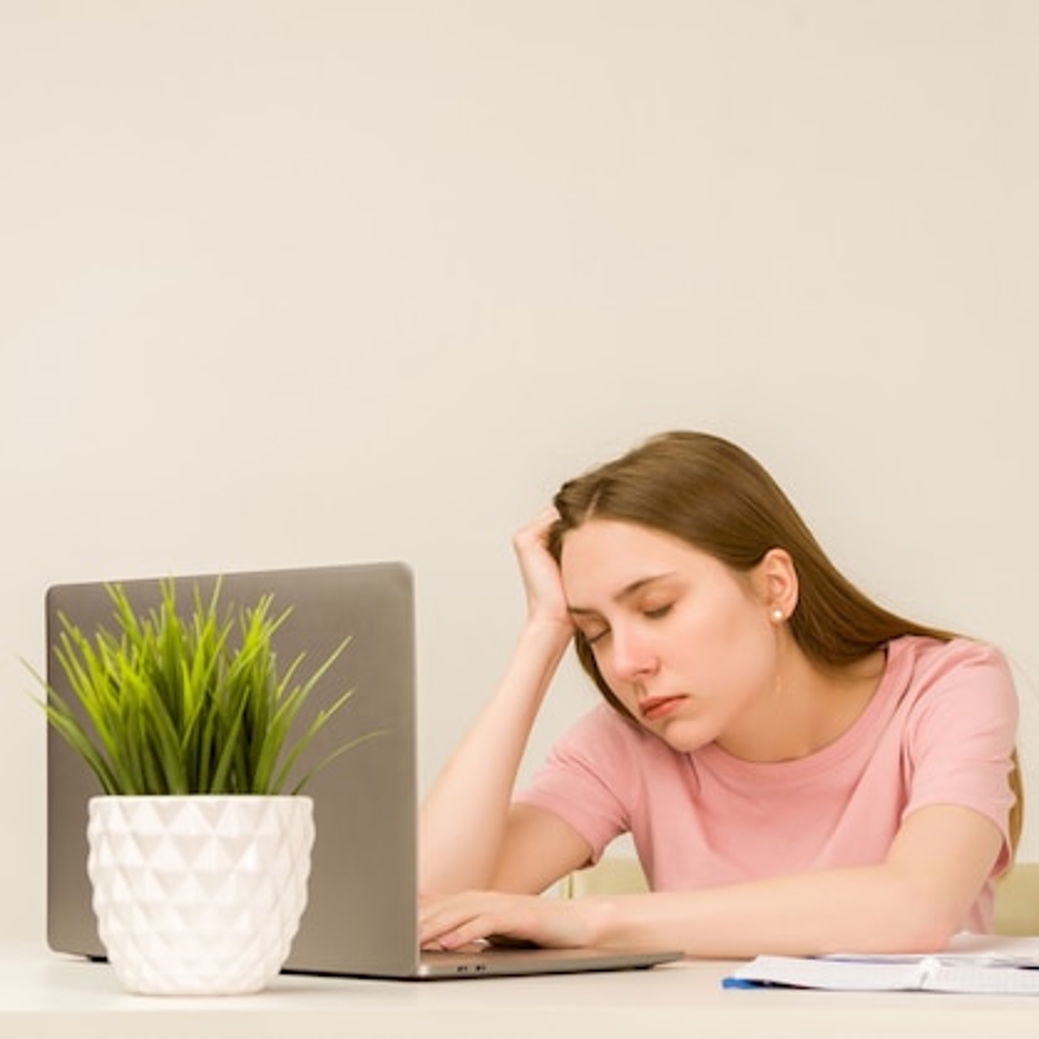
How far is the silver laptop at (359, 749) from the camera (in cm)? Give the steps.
Edge pixels: (49, 590), (674, 956)
True size ≈ 41.0 cm
Apparent size = sqrt((674 - 49)^2 + (956 - 590)^2) = 724 px
Focal length ≈ 3650 px
Depth = focal length * true size / apparent size = 3650 * 41.0 / 724 = 206.7 cm
